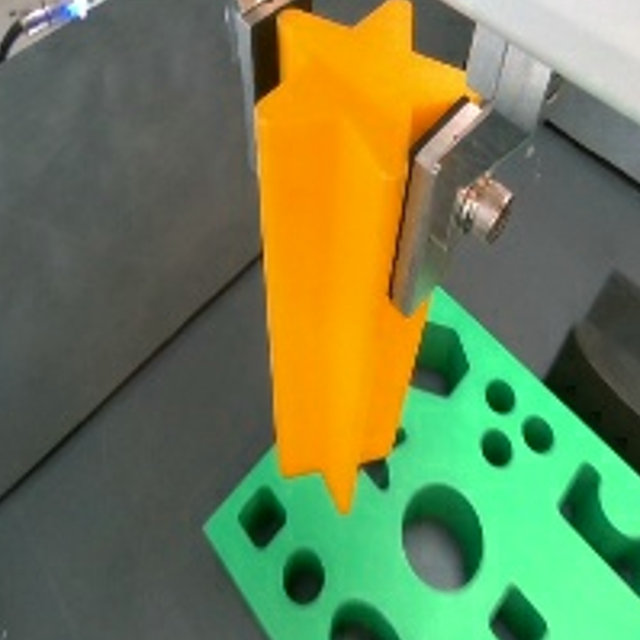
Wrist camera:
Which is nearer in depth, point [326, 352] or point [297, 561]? Point [326, 352].
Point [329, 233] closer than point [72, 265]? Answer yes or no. Yes.
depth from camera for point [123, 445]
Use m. 0.417 m.
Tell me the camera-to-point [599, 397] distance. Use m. 0.381 m.
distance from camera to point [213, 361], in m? 0.451 m.
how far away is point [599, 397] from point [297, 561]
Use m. 0.242 m.
